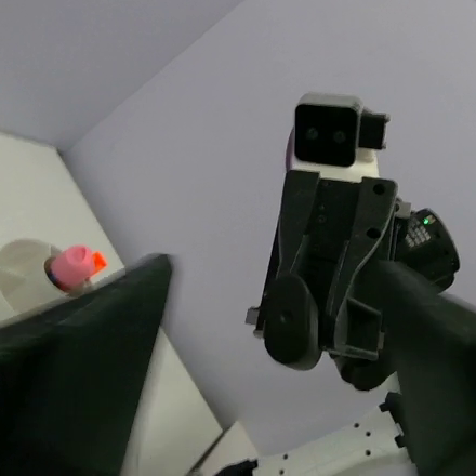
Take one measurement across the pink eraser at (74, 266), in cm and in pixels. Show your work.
Real size ≈ 4.4 cm
Opposite edges: (63, 251), (85, 280)
Size in pixels = sqrt((85 - 63)^2 + (280 - 251)^2) = 36 px
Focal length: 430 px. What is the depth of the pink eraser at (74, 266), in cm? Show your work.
Depth = focal length * real size / size in pixels = 430 * 4.4 / 36 = 52.6 cm
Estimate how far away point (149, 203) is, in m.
0.920
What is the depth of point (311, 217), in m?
0.234
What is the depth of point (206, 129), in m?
0.900
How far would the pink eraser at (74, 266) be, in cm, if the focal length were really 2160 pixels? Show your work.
Depth = focal length * real size / size in pixels = 2160 * 4.4 / 36 = 264.0 cm
